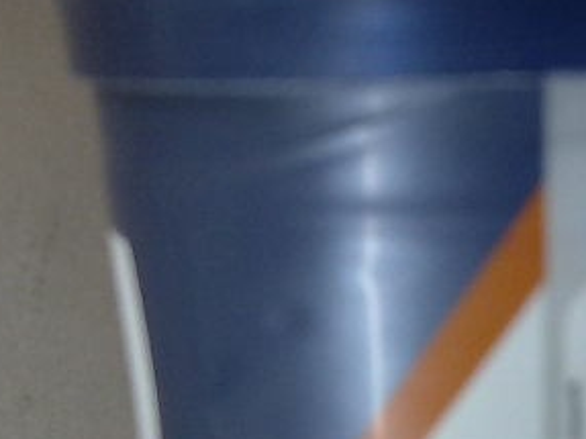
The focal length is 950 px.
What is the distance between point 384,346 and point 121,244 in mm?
80

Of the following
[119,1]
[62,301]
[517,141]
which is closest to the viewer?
[517,141]

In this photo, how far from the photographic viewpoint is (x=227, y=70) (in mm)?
75

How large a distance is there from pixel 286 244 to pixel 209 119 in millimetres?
12

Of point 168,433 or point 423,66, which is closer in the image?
point 423,66

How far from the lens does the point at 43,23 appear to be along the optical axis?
13.8 centimetres

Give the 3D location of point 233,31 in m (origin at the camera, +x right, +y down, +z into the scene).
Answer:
(-0.004, -0.014, 0.074)

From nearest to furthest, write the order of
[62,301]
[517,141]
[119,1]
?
[517,141], [119,1], [62,301]

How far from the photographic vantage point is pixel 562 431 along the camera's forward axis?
69mm

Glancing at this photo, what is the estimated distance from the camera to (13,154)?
0.14 metres

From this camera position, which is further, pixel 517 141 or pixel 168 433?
pixel 168 433

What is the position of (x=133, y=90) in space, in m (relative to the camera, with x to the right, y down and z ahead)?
(-0.014, -0.011, 0.086)

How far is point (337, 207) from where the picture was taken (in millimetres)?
70

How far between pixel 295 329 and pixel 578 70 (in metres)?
0.03

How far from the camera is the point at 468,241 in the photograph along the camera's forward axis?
0.07m

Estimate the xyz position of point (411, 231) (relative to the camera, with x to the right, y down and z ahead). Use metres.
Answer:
(0.009, 0.001, 0.069)

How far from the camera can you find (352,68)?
6.9 centimetres

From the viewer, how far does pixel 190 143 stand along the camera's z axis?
0.08 metres

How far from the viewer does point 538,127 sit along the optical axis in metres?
0.07

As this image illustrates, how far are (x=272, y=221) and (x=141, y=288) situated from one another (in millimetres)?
21

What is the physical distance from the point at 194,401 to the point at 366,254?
0.02 meters

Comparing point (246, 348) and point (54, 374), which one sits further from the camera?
point (54, 374)
